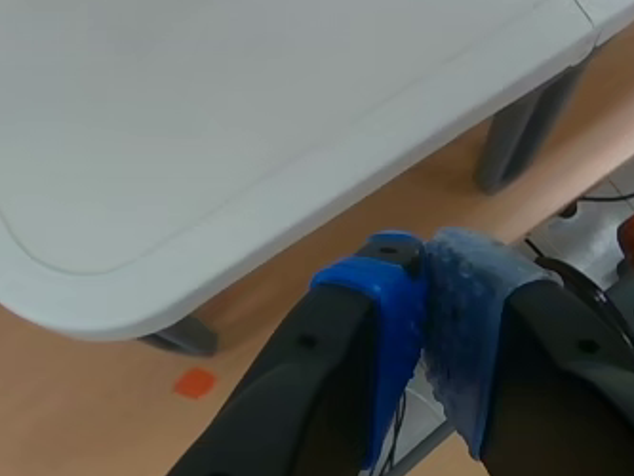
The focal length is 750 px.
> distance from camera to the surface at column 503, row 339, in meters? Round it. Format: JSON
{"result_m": 0.11}
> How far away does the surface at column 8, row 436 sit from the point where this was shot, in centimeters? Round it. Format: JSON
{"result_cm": 51}
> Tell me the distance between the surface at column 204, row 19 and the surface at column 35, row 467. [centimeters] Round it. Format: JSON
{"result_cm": 33}
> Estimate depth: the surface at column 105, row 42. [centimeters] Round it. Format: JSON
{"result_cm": 33}
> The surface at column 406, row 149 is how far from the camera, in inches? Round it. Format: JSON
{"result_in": 12}
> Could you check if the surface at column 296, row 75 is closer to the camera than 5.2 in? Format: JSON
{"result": false}
